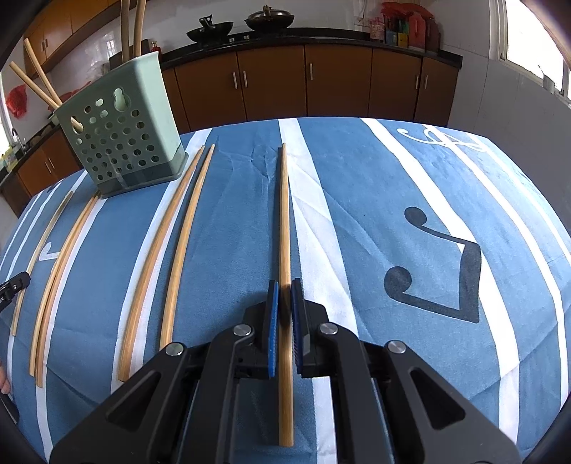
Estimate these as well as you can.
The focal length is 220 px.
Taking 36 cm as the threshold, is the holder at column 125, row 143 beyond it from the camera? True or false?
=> false
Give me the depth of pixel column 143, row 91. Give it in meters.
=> 0.137
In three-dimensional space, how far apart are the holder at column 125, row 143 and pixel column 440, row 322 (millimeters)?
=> 313
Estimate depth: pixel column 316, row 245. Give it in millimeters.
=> 152
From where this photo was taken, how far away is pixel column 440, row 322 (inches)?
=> 4.2
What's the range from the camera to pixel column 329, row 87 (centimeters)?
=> 110.2
